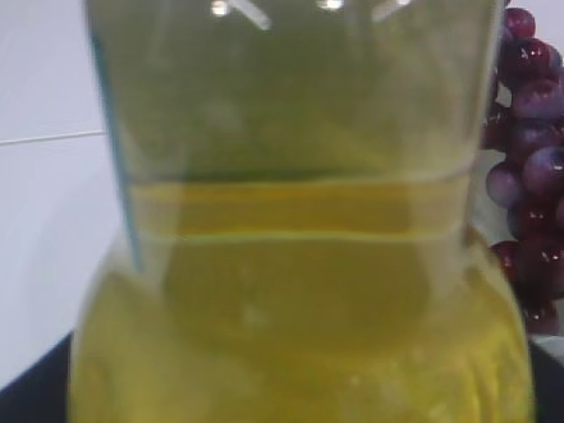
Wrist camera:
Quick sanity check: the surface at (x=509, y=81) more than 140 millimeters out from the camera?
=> Yes.
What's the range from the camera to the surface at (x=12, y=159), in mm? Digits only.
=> 364
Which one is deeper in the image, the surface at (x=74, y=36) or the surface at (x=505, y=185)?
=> surface at (x=74, y=36)
